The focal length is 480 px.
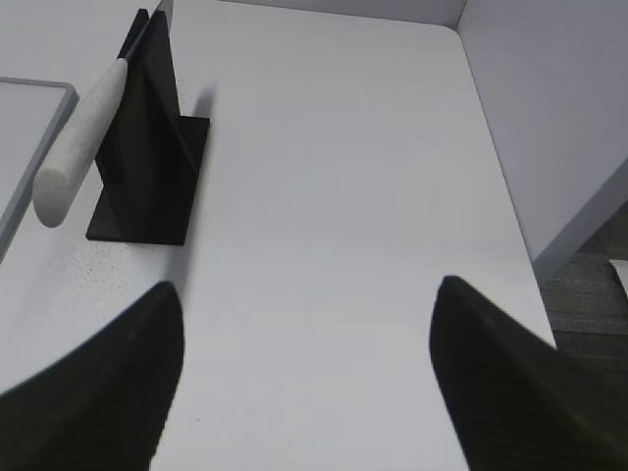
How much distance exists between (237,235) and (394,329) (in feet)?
0.495

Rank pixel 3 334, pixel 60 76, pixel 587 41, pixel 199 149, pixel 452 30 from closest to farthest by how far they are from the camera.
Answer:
1. pixel 3 334
2. pixel 587 41
3. pixel 199 149
4. pixel 60 76
5. pixel 452 30

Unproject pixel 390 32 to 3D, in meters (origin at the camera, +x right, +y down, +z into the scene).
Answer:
(0.096, -0.239, 0.626)

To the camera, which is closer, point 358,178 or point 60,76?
point 358,178

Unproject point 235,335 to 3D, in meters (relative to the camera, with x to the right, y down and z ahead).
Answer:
(-0.059, 0.087, 0.356)

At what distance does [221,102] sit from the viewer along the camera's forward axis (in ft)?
1.674

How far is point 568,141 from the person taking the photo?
1.287 feet

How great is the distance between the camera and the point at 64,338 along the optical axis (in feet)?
1.121

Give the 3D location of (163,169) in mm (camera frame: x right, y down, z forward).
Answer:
(-132, -42, 419)

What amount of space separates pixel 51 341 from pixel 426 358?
269 mm

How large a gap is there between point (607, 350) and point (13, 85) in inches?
47.45

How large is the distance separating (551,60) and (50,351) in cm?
46.1

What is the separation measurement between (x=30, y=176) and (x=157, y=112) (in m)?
0.134

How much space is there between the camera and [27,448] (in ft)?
0.201

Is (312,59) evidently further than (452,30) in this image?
No

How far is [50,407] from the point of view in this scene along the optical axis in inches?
2.73

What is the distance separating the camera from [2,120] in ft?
1.489

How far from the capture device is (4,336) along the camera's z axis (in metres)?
0.338

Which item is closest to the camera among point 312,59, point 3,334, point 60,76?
point 3,334

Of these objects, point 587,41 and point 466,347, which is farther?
point 587,41

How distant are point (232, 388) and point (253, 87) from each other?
326mm

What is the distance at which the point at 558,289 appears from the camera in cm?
117.2

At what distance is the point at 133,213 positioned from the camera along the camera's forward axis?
14.37 inches
